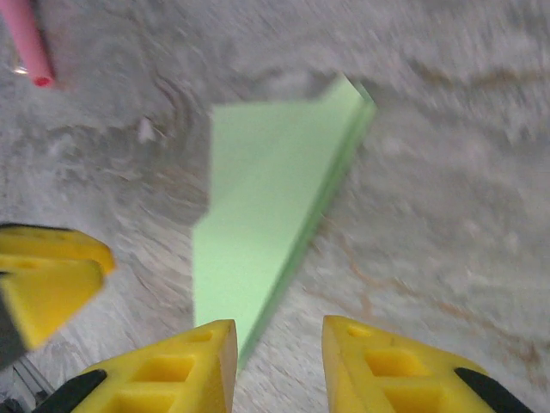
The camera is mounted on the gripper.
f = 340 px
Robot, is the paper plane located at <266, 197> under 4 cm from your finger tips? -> no
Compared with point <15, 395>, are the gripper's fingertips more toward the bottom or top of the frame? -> top
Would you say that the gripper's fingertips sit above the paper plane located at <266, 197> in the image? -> no
